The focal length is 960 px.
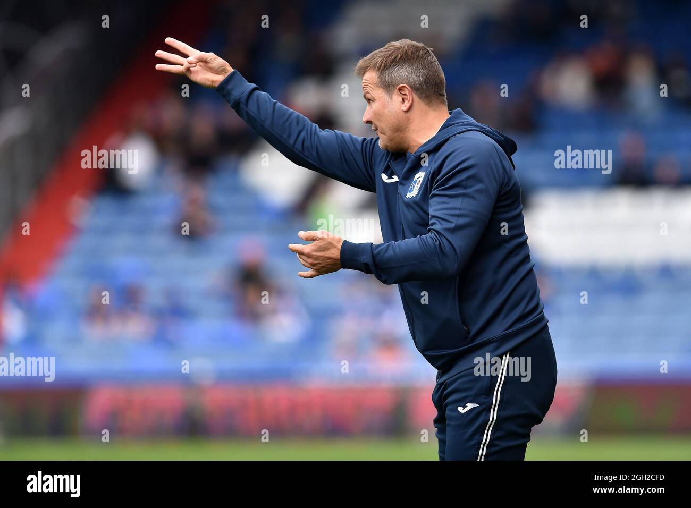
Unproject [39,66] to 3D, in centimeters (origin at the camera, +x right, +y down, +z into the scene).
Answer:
(-395, -243, 1245)

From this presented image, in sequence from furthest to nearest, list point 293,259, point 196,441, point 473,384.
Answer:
1. point 293,259
2. point 196,441
3. point 473,384

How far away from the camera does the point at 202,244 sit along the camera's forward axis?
12.7 m

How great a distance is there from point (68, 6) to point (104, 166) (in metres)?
2.20

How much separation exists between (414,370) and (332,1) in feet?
20.3

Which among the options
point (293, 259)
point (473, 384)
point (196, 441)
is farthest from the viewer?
point (293, 259)

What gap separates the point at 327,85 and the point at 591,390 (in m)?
5.87

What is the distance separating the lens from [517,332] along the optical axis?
140 inches

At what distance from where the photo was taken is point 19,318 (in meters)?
11.8

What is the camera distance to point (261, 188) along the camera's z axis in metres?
13.3

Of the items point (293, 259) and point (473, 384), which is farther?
point (293, 259)

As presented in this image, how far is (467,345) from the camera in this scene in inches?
140

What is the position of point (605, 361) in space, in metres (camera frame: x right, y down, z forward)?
(3.01, 1.24, 11.13)

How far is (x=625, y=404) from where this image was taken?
1024 cm

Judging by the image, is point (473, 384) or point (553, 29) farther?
point (553, 29)

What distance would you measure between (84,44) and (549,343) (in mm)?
10891

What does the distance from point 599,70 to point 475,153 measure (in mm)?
10643

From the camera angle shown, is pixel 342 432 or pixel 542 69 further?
pixel 542 69

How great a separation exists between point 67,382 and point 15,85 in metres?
4.19

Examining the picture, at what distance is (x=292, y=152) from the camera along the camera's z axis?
4.15m

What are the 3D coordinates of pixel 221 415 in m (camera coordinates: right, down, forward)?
(-1.32, 1.73, 10.33)

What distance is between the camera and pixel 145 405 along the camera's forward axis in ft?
33.8

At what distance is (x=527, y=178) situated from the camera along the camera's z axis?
509 inches
